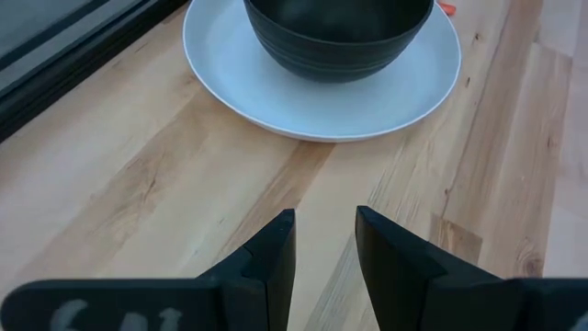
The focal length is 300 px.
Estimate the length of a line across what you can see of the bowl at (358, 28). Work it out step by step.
Physical size ~ 11.0 cm
Edge pixels: (259, 41), (411, 41)
Size in pixels = 411 - 259 = 152 px
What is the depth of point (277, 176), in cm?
22.6
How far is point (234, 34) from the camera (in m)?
0.29
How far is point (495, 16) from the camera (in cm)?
34.8
